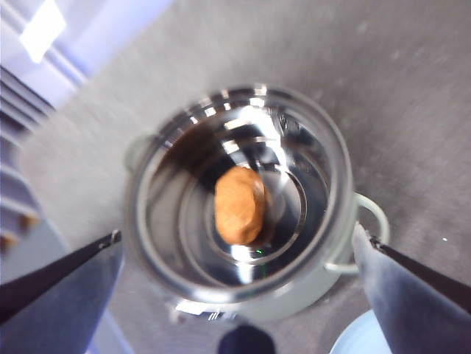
Question: What move in the plane at right angles to the fingers makes the tool tip face the light blue plate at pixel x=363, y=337 head-on?
Answer: right by 127 mm, down by 208 mm

Question: depth of the light blue plate
Answer: 346 mm

